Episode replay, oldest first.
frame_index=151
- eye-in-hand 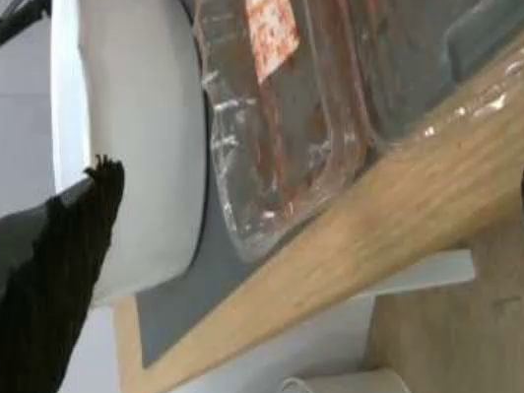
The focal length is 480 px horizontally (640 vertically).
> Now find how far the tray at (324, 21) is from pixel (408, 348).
103.7 cm
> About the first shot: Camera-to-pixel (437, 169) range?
17.2 cm
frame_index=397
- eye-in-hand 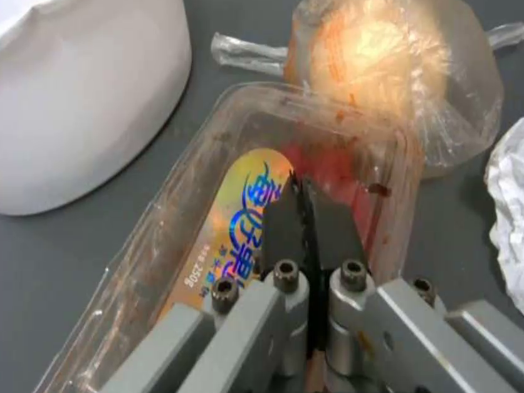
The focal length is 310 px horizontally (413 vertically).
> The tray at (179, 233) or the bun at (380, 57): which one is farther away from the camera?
the tray
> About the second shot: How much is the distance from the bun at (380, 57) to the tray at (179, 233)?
12.0 cm
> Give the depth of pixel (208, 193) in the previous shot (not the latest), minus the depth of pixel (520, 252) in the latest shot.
24.7 cm
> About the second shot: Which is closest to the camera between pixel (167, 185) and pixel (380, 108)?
pixel (380, 108)
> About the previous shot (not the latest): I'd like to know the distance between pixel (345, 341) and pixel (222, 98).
109.7 cm
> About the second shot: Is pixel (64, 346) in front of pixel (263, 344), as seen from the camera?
no
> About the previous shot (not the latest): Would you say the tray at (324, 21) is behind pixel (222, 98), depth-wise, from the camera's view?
no
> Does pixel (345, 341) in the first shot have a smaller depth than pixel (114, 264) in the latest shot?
no
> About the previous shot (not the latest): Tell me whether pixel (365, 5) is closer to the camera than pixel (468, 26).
no
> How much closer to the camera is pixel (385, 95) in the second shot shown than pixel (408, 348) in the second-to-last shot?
100.5 cm
